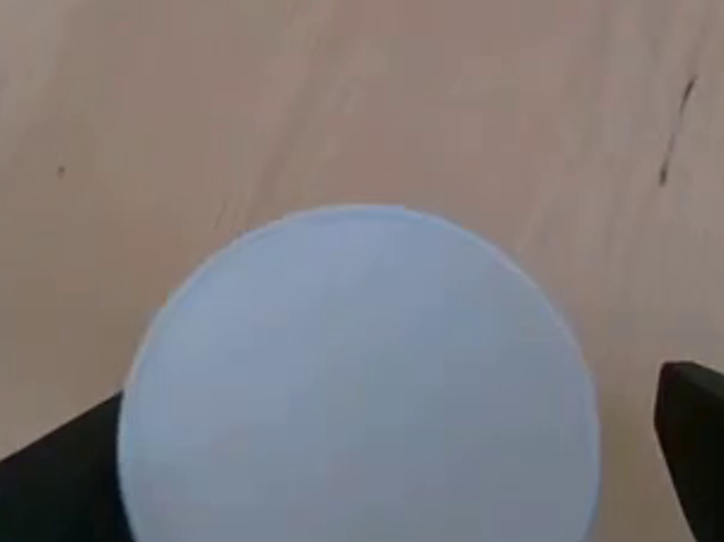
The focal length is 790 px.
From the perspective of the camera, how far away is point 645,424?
131mm

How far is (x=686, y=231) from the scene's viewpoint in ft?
0.444

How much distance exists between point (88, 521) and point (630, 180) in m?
0.105

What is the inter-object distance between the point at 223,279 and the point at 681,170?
9.6 cm

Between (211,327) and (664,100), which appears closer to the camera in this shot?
(211,327)

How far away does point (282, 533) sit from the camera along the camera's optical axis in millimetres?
69

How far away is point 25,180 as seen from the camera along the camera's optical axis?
149 millimetres

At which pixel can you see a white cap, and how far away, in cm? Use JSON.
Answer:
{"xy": [359, 444], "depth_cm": 6.9}

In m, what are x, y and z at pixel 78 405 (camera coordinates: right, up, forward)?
(-0.052, -0.024, 0.142)

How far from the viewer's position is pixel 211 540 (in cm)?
7.0

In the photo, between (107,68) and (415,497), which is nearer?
(415,497)

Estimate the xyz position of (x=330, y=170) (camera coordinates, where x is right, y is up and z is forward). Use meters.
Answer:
(-0.006, 0.018, 0.143)

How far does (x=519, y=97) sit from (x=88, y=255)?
0.085 metres

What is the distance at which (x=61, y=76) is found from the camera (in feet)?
0.498

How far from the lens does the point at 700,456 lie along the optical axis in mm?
97

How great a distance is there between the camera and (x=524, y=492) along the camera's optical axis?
0.223 feet
